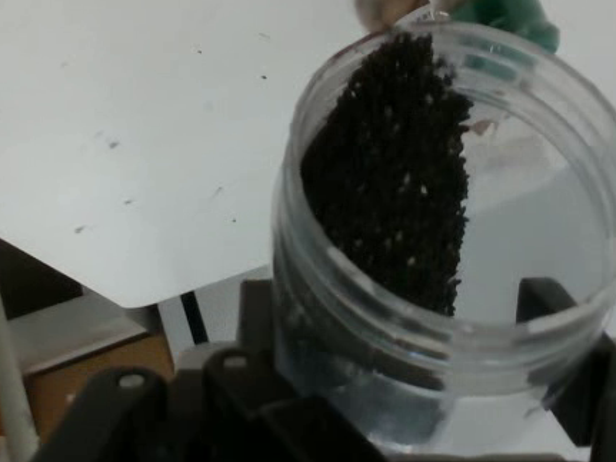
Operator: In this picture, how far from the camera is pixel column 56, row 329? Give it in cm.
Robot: The camera is 119.5 cm from pixel column 56, row 329.
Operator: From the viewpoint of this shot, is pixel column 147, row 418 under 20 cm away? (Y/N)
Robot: Y
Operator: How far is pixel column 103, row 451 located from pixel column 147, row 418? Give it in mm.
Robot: 17 mm or so.
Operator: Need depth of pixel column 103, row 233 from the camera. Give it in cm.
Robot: The camera is 63.1 cm from pixel column 103, row 233.
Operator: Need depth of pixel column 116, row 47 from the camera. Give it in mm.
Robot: Pixel column 116, row 47 sits about 404 mm away.
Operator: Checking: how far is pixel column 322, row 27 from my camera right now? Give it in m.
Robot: 0.454 m from the camera.
